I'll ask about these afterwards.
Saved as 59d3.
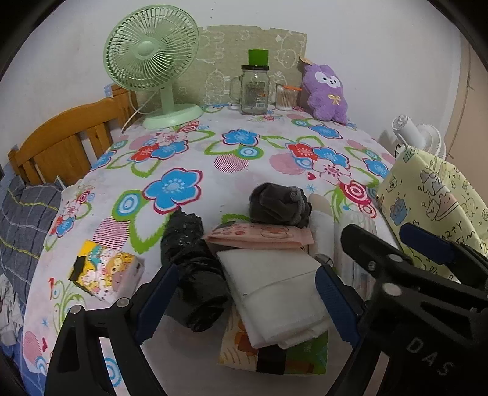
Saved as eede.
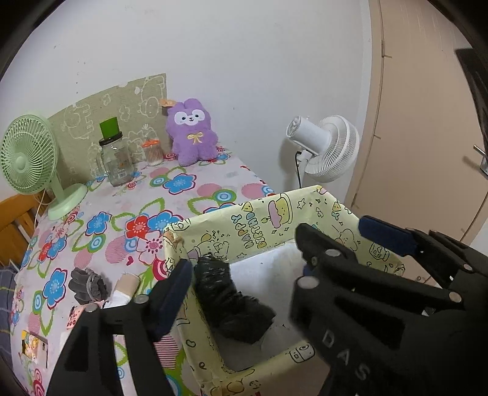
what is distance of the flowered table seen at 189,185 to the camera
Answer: approximately 41.4 centimetres
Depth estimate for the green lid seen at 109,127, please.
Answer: approximately 34.6 centimetres
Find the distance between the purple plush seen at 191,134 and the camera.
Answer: approximately 47.0 centimetres
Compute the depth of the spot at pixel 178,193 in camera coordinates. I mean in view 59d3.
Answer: approximately 22.8 centimetres
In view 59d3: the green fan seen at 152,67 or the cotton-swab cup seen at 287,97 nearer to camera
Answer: the green fan
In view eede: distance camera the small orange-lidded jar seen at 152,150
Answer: approximately 48.3 centimetres
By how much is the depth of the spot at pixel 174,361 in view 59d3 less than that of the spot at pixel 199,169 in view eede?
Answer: 37.8 centimetres
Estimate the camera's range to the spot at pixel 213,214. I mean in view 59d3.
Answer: approximately 20.6 centimetres
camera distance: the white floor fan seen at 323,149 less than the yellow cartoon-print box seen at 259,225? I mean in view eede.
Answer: no
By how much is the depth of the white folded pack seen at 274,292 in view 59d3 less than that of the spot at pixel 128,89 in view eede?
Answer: 29.0 centimetres
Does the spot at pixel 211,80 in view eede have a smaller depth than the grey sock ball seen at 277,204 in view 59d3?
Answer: no
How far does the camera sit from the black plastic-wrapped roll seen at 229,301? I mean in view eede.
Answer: approximately 16.5 centimetres
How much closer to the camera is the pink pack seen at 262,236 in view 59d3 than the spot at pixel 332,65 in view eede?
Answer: 46.3 centimetres
